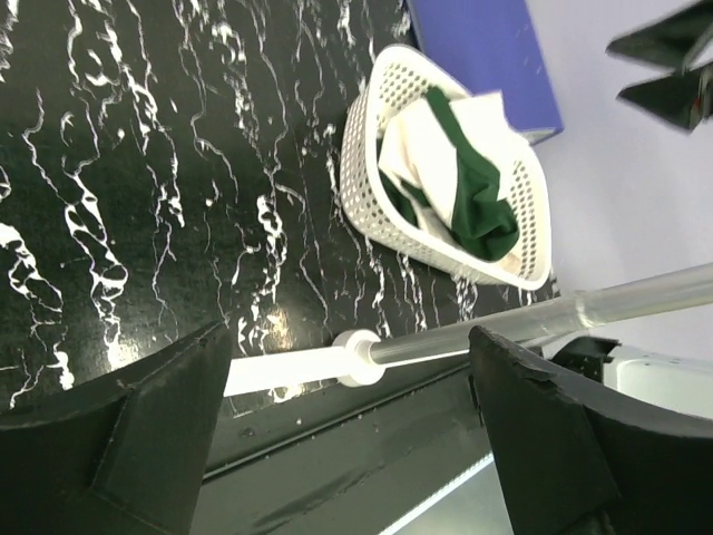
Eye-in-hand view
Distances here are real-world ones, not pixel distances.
How far off is the spot at <486, 465> from the spot at <651, 260>?
Answer: 488 mm
Report the point-to-point distance between the spot at <202, 83> and the spot at <66, 314>.
Answer: 252 mm
Compare the depth of the spot at <364, 469> and the spot at <62, 222>; which is closer to the camera?
Answer: The spot at <62, 222>
